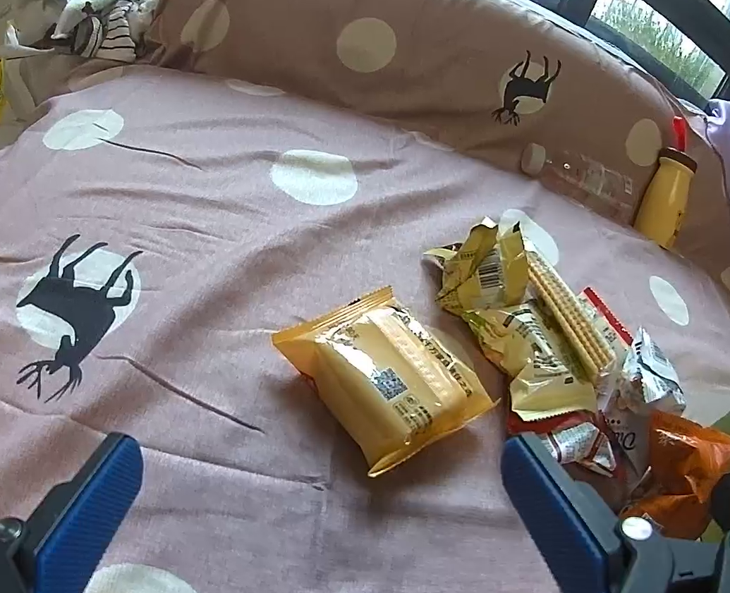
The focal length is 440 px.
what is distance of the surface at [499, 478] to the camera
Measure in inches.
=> I'd estimate 8.0 inches.
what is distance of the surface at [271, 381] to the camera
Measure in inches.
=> I'd estimate 8.0 inches.
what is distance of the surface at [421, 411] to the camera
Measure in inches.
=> I'd estimate 7.3 inches.
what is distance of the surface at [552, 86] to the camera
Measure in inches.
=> I'd estimate 18.0 inches.
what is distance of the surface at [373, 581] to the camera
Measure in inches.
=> I'd estimate 6.0 inches.
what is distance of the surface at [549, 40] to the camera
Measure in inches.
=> I'd estimate 17.2 inches.
